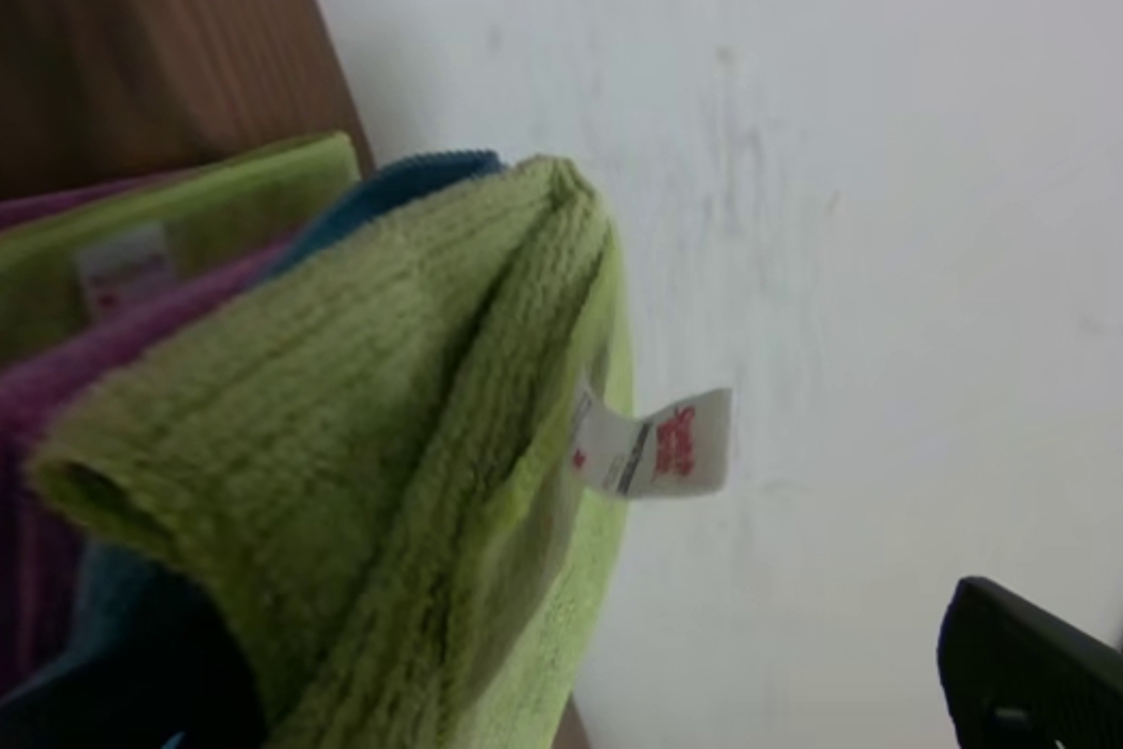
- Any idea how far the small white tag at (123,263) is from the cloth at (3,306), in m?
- roughly 0.025 meters
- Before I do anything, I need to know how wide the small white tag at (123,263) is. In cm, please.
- roughly 1.3 centimeters
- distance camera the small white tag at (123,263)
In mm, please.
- roughly 142 millimeters
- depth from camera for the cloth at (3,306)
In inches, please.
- roughly 4.7 inches
